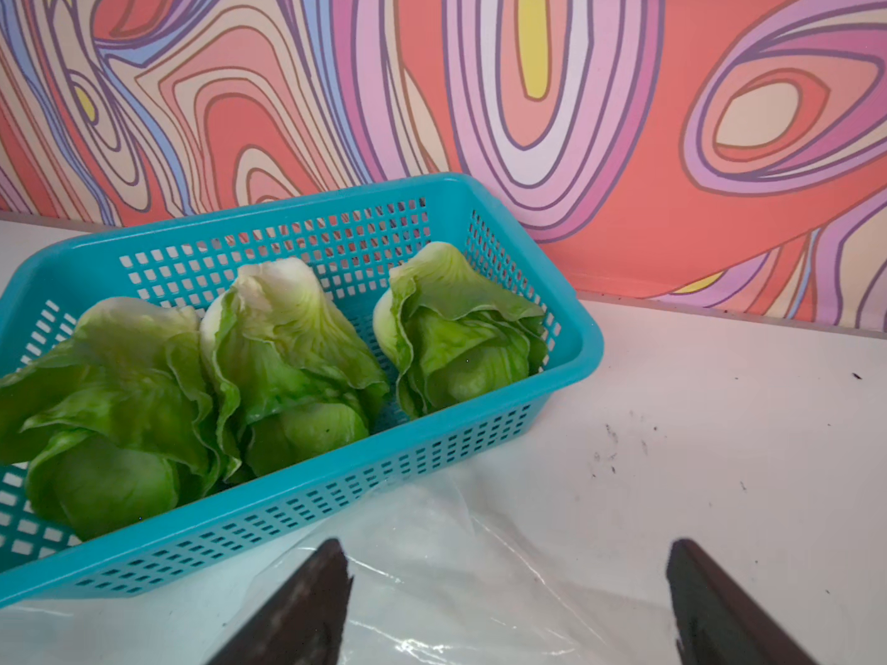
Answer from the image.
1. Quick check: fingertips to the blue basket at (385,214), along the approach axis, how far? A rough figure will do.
35 centimetres.
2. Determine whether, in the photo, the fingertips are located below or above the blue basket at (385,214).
Below.
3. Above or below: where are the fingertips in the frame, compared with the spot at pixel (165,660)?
Above.
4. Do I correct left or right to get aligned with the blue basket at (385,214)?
Left.
